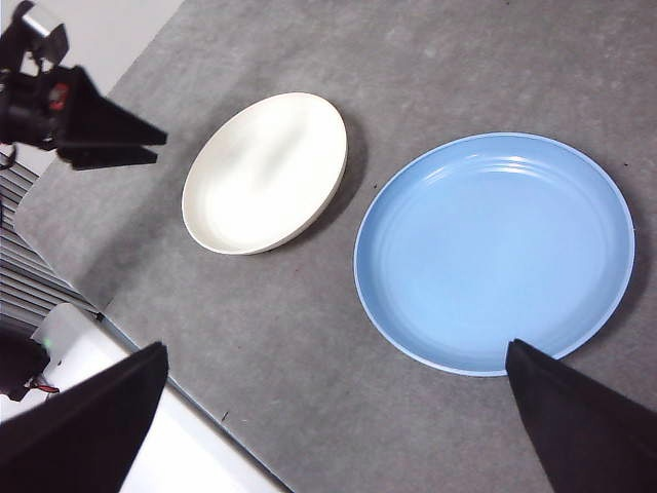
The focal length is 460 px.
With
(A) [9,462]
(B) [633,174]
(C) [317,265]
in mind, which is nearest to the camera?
(A) [9,462]

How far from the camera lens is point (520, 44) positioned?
0.446m

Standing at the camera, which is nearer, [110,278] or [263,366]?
[263,366]

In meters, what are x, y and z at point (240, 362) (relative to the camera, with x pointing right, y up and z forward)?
(-0.086, -0.105, 0.416)

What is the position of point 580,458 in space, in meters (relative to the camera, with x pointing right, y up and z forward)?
(0.048, -0.042, 0.092)

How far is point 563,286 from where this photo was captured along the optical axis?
12.82 inches

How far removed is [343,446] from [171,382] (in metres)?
0.190

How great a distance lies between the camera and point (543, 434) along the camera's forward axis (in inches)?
4.11

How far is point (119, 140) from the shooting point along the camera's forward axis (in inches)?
15.98

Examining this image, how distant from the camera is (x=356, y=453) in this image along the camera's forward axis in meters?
0.338

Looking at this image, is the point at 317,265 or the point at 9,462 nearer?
the point at 9,462

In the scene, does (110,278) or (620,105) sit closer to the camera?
(620,105)

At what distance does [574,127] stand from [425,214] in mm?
140

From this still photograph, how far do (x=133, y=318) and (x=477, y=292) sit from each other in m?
0.357

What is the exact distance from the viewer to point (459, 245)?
0.371 m

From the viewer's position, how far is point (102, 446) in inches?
3.74

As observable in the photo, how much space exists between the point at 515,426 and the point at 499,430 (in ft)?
0.036

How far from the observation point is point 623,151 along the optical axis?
358mm

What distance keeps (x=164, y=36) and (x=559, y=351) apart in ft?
2.470

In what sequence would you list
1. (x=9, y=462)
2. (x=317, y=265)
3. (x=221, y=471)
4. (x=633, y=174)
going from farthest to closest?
1. (x=317, y=265)
2. (x=221, y=471)
3. (x=633, y=174)
4. (x=9, y=462)

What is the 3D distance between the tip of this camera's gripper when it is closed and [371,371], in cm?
24.9

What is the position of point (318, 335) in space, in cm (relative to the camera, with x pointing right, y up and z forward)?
(-1.5, -7.7, 39.5)

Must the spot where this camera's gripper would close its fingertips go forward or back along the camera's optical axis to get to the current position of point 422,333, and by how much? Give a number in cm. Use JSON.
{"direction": "forward", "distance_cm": 22.6}

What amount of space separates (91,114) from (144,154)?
7.7 cm

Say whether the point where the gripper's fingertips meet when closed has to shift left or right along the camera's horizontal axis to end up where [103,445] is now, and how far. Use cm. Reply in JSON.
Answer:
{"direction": "left", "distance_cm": 4.9}

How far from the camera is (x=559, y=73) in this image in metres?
0.413

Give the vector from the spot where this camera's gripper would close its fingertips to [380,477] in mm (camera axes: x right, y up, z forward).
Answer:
(29, -132, 201)
